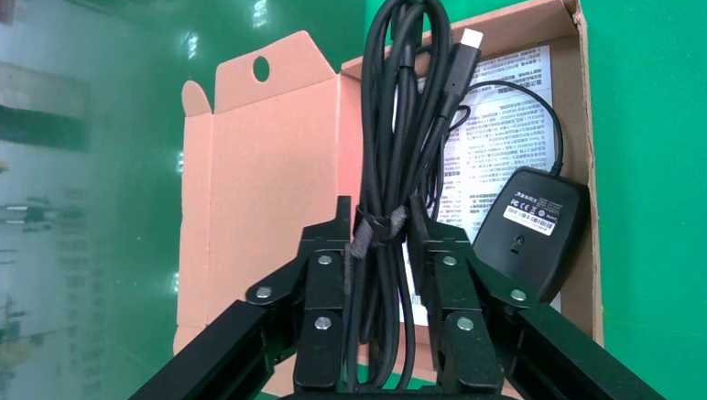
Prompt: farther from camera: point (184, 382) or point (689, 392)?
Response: point (689, 392)

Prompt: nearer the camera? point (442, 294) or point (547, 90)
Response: point (442, 294)

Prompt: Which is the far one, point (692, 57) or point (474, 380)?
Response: point (692, 57)

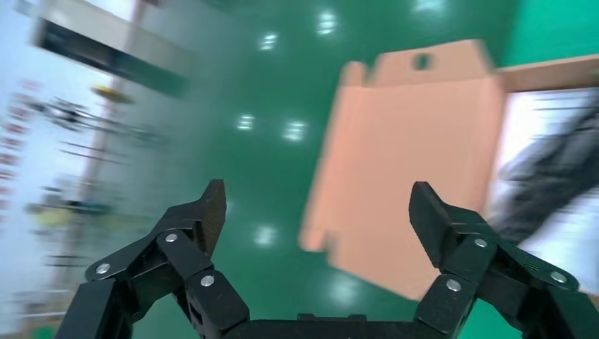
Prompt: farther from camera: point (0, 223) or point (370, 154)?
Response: point (0, 223)

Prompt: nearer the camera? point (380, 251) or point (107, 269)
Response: point (107, 269)

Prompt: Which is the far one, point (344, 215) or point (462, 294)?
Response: point (344, 215)

